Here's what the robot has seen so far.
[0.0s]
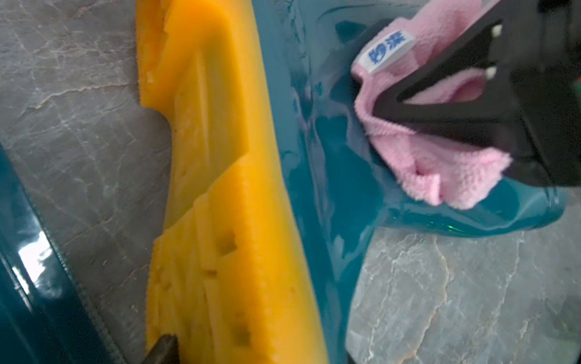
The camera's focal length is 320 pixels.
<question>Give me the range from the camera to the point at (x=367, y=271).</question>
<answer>~7.4 inches.</answer>
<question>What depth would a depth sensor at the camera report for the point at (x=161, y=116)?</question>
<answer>~5.7 inches.</answer>
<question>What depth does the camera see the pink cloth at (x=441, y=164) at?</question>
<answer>~6.1 inches.</answer>
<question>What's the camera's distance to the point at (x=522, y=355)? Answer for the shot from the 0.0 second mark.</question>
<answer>~9.4 inches.</answer>
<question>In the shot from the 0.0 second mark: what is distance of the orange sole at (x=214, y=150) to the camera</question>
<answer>~3.6 inches.</answer>
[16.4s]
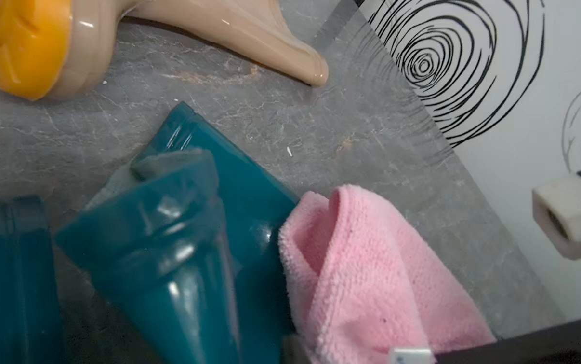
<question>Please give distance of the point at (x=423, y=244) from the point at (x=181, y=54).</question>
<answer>~8.3 inches.</answer>
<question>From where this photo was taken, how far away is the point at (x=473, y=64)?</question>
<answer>~21.6 inches.</answer>
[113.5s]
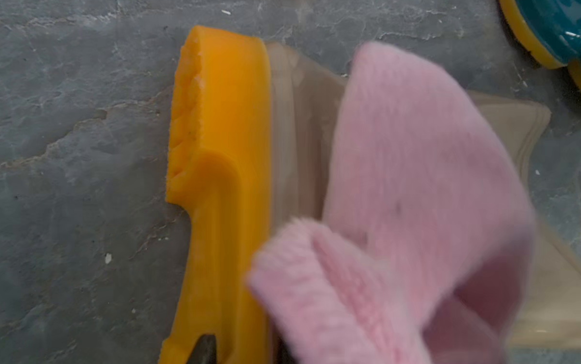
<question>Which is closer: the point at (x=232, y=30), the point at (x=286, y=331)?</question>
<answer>The point at (x=286, y=331).</answer>
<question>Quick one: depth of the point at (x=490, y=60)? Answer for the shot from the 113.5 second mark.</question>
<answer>~11.9 inches.</answer>
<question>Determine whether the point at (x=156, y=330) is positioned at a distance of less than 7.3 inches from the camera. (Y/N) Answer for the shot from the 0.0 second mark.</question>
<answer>Y.</answer>
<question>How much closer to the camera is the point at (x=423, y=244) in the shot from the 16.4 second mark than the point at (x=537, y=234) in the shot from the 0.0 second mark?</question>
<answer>3.7 inches.</answer>
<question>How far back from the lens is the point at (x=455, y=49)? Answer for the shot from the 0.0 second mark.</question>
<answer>~6.2 inches.</answer>
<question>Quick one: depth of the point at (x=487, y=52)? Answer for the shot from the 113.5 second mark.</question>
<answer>~11.9 inches.</answer>
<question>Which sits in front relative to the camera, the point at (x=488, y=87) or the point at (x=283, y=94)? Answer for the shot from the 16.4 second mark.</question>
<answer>The point at (x=283, y=94).</answer>
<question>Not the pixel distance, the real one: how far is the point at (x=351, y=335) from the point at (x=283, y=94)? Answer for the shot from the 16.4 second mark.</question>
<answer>~8.6 inches.</answer>
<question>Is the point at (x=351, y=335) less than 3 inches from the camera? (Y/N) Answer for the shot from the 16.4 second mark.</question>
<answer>N.</answer>
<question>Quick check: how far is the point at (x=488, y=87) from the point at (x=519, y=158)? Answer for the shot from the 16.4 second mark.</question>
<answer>~4.3 inches.</answer>
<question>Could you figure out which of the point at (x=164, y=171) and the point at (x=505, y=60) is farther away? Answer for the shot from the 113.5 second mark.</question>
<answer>The point at (x=505, y=60).</answer>
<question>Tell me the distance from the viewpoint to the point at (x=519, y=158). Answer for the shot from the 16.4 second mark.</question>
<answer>~20.1 inches.</answer>
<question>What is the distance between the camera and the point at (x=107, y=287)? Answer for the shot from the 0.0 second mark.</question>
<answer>~4.7 inches.</answer>
